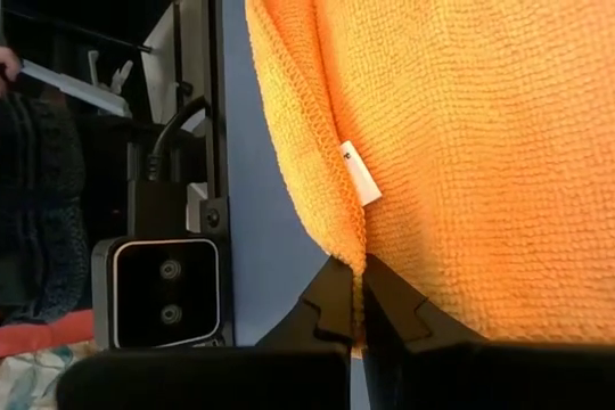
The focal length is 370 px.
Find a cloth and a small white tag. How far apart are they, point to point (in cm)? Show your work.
Cloth: pixel (497, 100), depth: about 9.3 cm
Small white tag: pixel (368, 189), depth: about 11.0 cm
Difference across the image: about 3.7 cm
Depth difference = 11.0 - 9.3 = 1.7 cm
Straight-line distance = sqrt(difference across the image^2 + depth difference^2) = sqrt(3.7^2 + 1.7^2) = 4.1 cm
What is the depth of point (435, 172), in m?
0.10
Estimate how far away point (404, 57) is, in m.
0.11
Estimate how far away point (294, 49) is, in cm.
12.1
